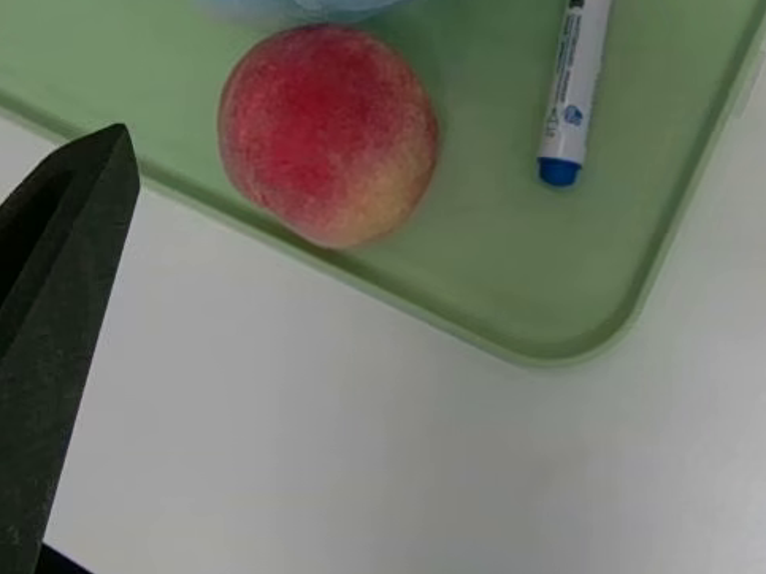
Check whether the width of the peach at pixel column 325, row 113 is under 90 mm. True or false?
True.
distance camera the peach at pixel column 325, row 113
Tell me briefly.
Approximately 317 mm.
